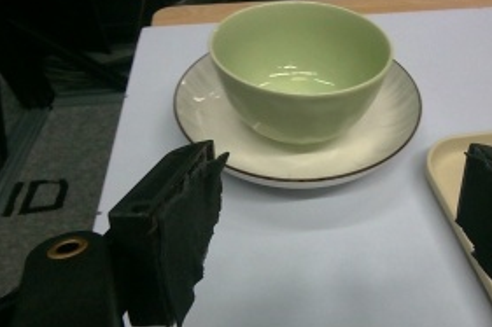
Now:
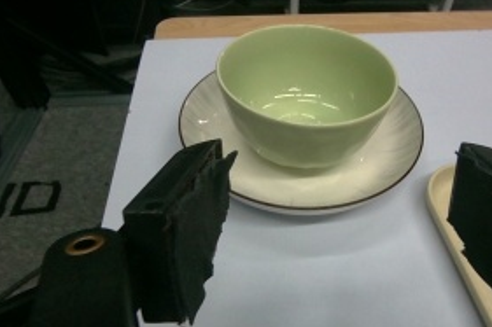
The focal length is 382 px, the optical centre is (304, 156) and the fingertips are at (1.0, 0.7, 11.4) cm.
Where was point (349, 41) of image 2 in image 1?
[342, 15]
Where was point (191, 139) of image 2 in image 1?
[187, 117]
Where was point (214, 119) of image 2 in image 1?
[210, 98]
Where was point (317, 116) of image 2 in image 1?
[314, 93]
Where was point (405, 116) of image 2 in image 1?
[403, 90]
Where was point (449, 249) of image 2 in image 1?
[456, 234]
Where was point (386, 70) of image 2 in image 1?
[380, 41]
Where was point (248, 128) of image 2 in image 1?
[243, 103]
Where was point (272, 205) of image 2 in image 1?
[270, 178]
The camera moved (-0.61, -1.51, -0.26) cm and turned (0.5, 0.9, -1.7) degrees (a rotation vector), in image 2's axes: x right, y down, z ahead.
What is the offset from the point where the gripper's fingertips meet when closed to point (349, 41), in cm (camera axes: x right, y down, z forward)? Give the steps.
In image 1: (342, 15)
Lens distortion: small
Corrected for the turn = (342, 15) rotated by (-0.5, -0.9, 1.7) degrees = (340, 20)
Parallax in y = 20 − 41 = -21 px
Pixels from centre = 20 − 156 = -136 px
Depth = (focal length × move down − pixels from centre × move ahead) ÷ parallax = (382 × (-1.51) − (-136) × (-0.26)) ÷ (-21) = (-576.82 − 35.36) ÷ (-21) = -612.18 ÷ (-21) = 29.2 cm
Right of the camera = (x − centre x) × depth ÷ focal length = (349 − 304) × 29.2 ÷ 382 = 3.4 cm
Down from the camera = (y − centre y) × depth ÷ focal length = (41 − 156) × 29.2 ÷ 382 = -8.8 cm
From the fingertips = (right, down, depth) − fingertips = (3.4, -8.8, 29.2) − (1.0, 0.7, 11.4) = (2.4, -9.5, 17.8) cm
Would closing now pinch that exact spot? no
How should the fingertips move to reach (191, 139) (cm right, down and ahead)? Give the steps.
In image 1: (187, 117)
Lens distortion: small
Corrected for the turn = (187, 117) rotated by (-0.5, -0.9, 1.7) degrees = (182, 117)
Parallax in y = 117 − 139 = -22 px
Pixels from centre = 117 − 156 = -39 px
Depth = (focal length × move down − pixels from centre × move ahead) ÷ parallax = (382 × (-1.51) − (-39) × (-0.26)) ÷ (-22) = (-576.82 − 10.14) ÷ (-22) = -586.96 ÷ (-22) = 26.7 cm
Right of the camera = (x − centre x) × depth ÷ focal length = (191 − 304) × 26.7 ÷ 382 = -7.9 cm
Down from the camera = (y − centre y) × depth ÷ focal length = (139 − 156) × 26.7 ÷ 382 = -1.2 cm
From the fingertips = (right, down, depth) − fingertips = (-7.9, -1.2, 26.7) − (1.0, 0.7, 11.4) = (-8.9, -1.9, 15.3) cm
Would closing now pinch that exact spot? no
